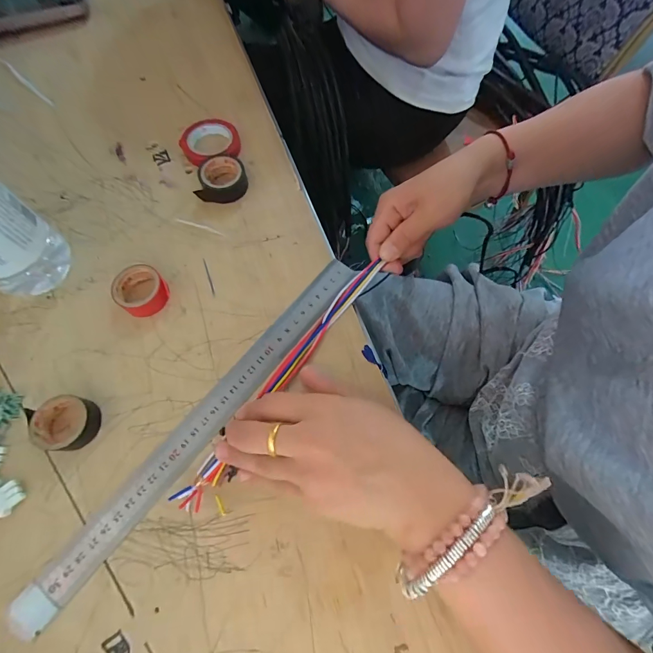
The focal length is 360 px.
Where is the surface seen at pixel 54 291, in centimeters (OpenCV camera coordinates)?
(-22.5, -2.9, 29.6)

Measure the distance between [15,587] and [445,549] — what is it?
25.7 centimetres

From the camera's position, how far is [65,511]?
23.7 centimetres

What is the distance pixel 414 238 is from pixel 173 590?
12.03 inches

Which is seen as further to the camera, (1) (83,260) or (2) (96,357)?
(1) (83,260)

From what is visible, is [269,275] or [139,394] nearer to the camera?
[139,394]

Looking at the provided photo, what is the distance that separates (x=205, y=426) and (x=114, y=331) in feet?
0.36

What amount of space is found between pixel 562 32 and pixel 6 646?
46.52 inches

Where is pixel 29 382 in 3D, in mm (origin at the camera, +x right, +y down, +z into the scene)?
(-222, 42, 268)

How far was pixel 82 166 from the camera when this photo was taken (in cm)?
34.6

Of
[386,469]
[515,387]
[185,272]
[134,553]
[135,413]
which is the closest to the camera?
[386,469]

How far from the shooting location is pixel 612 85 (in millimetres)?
302

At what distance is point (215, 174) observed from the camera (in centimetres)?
34.0

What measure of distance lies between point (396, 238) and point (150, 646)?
0.33 m

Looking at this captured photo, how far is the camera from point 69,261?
308 millimetres

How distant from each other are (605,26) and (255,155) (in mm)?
810

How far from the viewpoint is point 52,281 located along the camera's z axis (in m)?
0.30

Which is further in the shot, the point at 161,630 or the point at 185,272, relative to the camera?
the point at 185,272

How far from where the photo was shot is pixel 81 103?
37.5cm

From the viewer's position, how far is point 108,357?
0.28 meters

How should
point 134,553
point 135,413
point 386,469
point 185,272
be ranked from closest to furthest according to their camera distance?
point 386,469, point 134,553, point 135,413, point 185,272

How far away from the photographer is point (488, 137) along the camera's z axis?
0.30 meters

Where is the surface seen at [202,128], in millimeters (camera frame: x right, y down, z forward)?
(-123, -196, 354)
